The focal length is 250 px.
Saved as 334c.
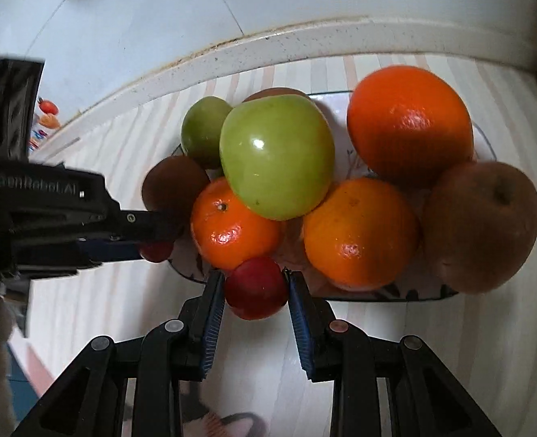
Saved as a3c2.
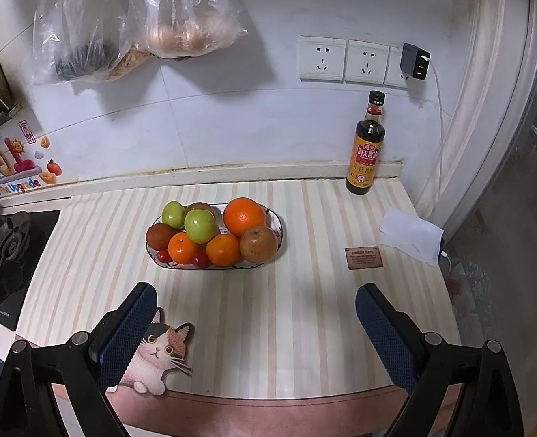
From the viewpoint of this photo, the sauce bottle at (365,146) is 0.465 metres away.
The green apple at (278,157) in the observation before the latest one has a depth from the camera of 0.095 metres.
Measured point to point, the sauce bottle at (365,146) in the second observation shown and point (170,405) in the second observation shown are 0.589 metres apart.
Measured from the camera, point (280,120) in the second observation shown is 0.495 metres away.
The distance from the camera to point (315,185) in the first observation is 0.105 metres.
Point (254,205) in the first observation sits 0.112 metres from the camera.
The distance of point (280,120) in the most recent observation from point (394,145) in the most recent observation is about 0.289 metres.
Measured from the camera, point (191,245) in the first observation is 0.184 metres away.
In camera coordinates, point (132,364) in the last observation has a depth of 0.331 metres.
